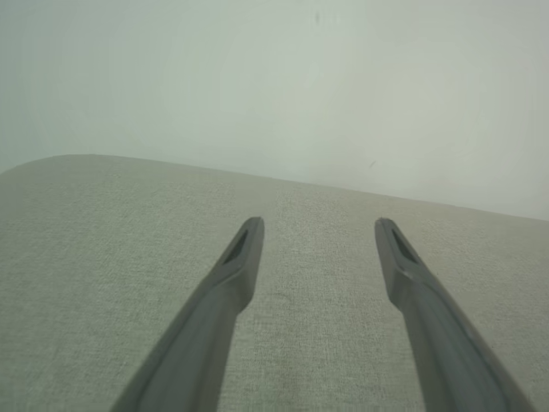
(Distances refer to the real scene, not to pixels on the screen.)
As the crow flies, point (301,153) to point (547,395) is fifty-three centimetres.
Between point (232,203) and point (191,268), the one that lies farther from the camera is point (232,203).
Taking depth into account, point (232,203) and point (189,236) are eight centimetres apart.
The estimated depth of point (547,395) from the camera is seventeen centimetres.
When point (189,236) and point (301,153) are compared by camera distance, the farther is point (301,153).
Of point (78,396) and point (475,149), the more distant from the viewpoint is point (475,149).
